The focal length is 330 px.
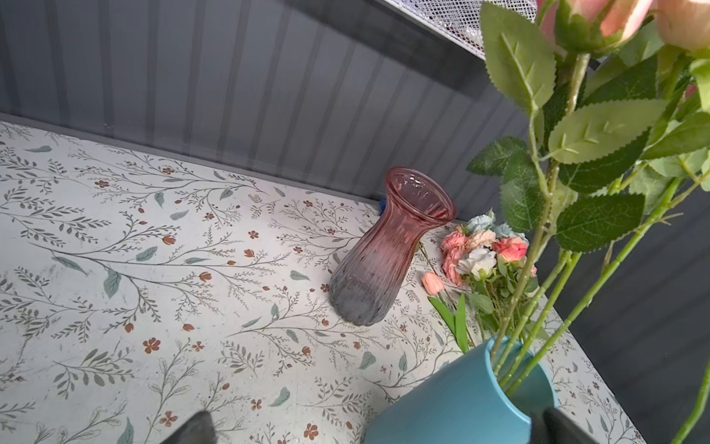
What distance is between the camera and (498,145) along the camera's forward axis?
0.23m

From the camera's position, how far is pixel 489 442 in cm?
24.2

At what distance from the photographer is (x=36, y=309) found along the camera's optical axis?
35.1 cm

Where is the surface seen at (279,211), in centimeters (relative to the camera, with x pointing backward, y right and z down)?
(-60.6, -13.5, -1.6)

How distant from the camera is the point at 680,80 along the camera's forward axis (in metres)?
0.16

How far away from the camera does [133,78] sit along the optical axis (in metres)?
0.55

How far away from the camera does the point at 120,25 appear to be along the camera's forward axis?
19.77 inches

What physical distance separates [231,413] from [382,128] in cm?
53.9

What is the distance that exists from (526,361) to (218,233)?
444 mm

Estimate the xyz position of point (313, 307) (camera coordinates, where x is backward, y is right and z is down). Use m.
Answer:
(-0.487, -0.060, 0.120)

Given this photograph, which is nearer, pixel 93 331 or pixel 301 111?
pixel 93 331

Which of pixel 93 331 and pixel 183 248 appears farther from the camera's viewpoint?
pixel 183 248

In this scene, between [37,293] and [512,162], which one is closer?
[512,162]

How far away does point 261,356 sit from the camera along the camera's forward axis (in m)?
0.41

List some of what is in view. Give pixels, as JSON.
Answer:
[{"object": "empty pink glass vase", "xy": [382, 257]}]

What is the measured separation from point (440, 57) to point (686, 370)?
0.73 m

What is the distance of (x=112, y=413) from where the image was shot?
1.023ft

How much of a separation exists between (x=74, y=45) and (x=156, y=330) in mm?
411
